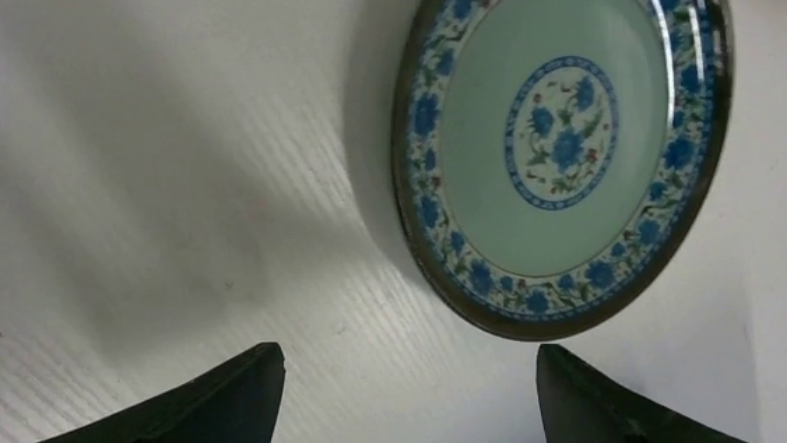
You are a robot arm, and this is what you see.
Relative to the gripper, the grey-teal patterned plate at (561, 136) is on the right.
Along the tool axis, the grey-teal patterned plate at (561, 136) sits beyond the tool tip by 8.6 centimeters.
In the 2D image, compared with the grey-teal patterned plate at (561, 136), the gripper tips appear lower.
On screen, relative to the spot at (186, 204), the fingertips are lower.
